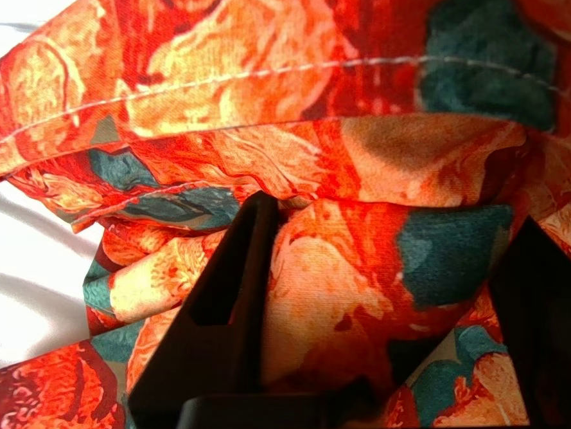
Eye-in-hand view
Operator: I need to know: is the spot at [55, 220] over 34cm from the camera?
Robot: No.
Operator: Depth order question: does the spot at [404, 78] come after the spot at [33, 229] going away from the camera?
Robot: No.
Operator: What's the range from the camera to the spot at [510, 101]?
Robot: 6.0cm.
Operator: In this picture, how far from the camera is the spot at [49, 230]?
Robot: 24.1cm.
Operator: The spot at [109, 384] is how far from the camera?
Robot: 18.9cm.
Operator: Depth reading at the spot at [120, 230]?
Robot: 21.1cm.
